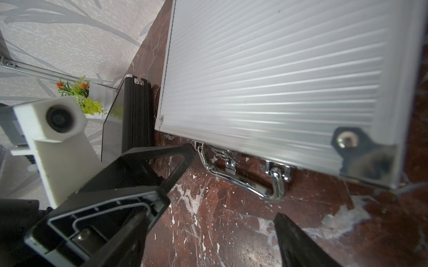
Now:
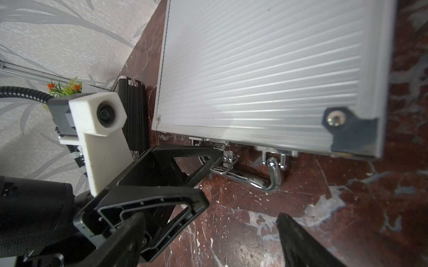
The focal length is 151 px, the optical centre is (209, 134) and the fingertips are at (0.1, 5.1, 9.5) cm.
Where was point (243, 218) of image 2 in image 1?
[252, 224]
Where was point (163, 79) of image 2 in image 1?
[167, 79]
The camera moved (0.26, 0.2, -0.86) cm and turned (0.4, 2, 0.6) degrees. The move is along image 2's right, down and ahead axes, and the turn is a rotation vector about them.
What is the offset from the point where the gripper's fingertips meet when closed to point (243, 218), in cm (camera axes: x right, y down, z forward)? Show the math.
In image 1: (252, 224)
Lens distortion: small
Corrected for the turn = (252, 224) rotated by (-0.4, -2, -0.6) degrees = (247, 224)
Disparity in y = 224 - 218 = 6 px, too small to triangulate
Depth ≈ 16.3 cm
Right of the camera ≈ 3.8 cm
Down from the camera ≈ 8.5 cm
Offset = (right, down, depth) - fingertips = (3.8, 8.5, 16.3) - (0.1, 5.1, 9.5) = (3.7, 3.4, 6.8) cm
Would closing now pinch that exact spot? no
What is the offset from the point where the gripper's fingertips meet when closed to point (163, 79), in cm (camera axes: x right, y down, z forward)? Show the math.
In image 1: (167, 79)
Lens distortion: small
Corrected for the turn = (167, 79) rotated by (-0.4, -2, -0.6) degrees = (161, 80)
Disparity in x = 161 - 163 = -2 px, too small to triangulate
Depth ≈ 21.7 cm
Right of the camera ≈ -6.6 cm
Down from the camera ≈ -7.3 cm
Offset = (right, down, depth) - fingertips = (-6.6, -7.3, 21.7) - (0.1, 5.1, 9.5) = (-6.7, -12.4, 12.2) cm
Would closing now pinch that exact spot? no
